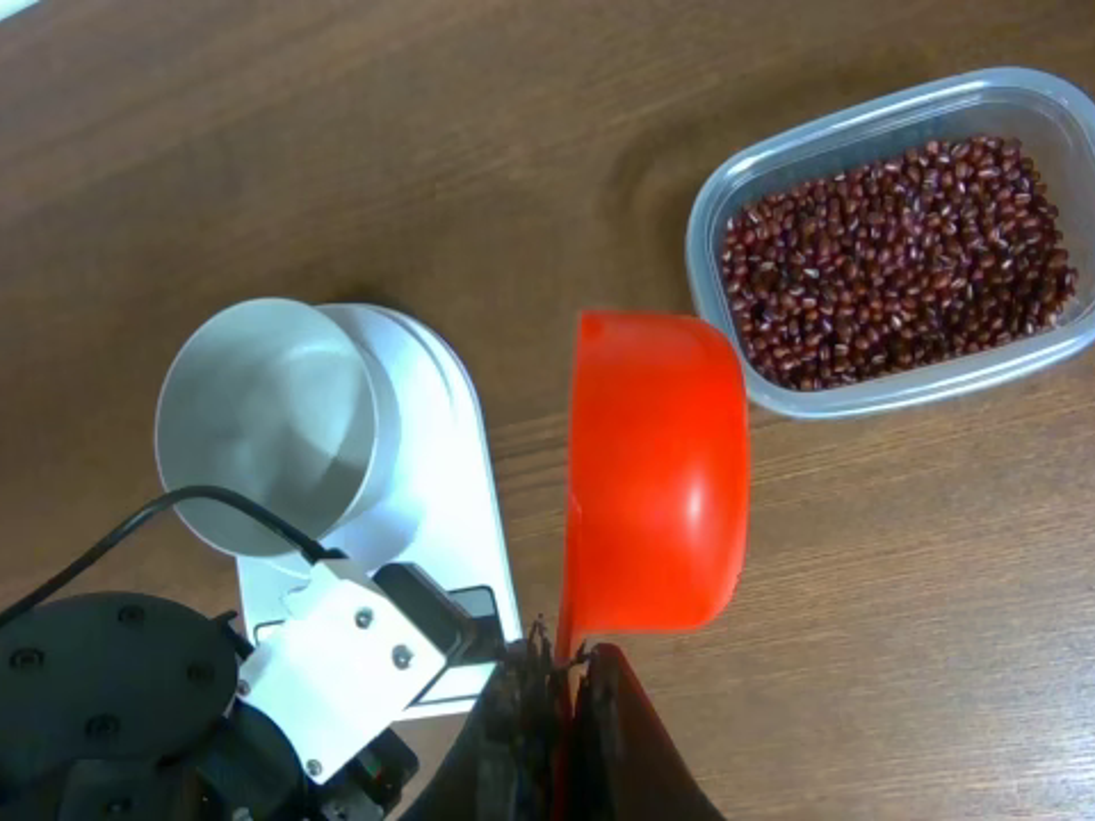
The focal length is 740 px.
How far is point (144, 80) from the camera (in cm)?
48.9
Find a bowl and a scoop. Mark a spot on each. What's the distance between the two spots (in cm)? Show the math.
Bowl: pixel (1020, 103), depth ≈ 28.7 cm
Scoop: pixel (676, 555), depth ≈ 10.6 cm
Gap across the image ≈ 21.3 cm
Depth gap = 28.7 - 10.6 = 18.1 cm
Straight-line distance = √(gap across the image² + depth gap²) = √(21.3² + 18.1²) = 28.0 cm
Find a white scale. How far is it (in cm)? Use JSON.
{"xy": [432, 525], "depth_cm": 37.7}
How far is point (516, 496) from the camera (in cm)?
39.4
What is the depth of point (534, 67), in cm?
41.7
